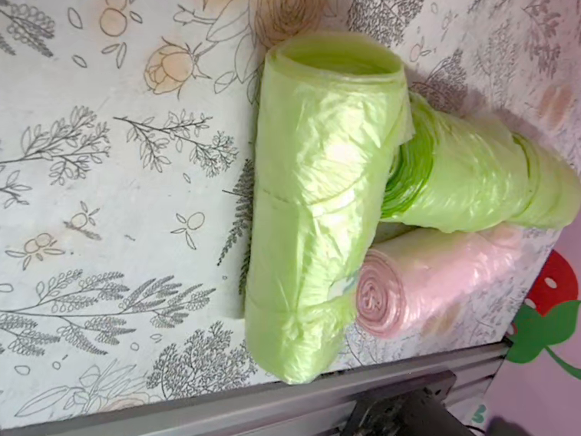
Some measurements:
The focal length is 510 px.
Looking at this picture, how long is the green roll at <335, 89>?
Roughly 143 mm
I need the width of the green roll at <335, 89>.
Roughly 49 mm
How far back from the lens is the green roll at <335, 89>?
Roughly 173 mm
